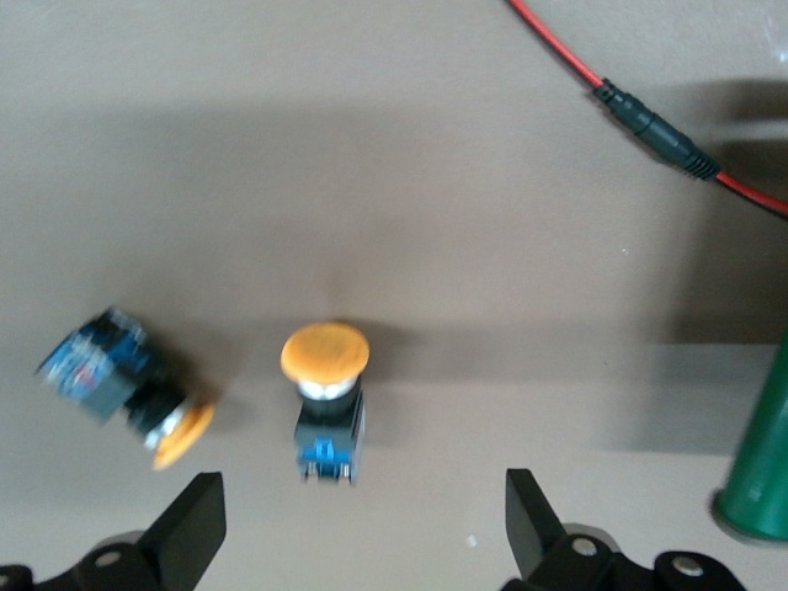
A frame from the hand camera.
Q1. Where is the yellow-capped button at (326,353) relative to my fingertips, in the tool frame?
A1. 21 millimeters to the left, 34 millimeters up, 52 millimeters forward

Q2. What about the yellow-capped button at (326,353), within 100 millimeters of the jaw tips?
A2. Yes

